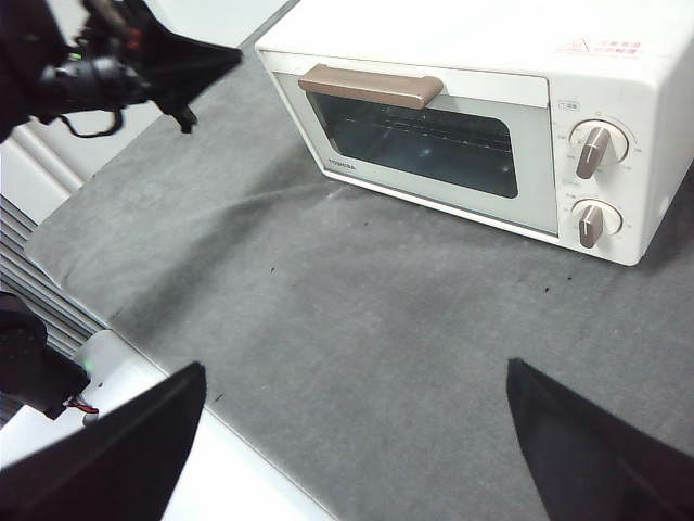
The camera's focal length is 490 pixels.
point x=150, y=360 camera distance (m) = 0.554
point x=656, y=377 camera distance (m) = 0.366
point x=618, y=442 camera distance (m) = 0.081
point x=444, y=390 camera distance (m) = 0.416
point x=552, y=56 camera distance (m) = 0.311
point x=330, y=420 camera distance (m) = 0.435
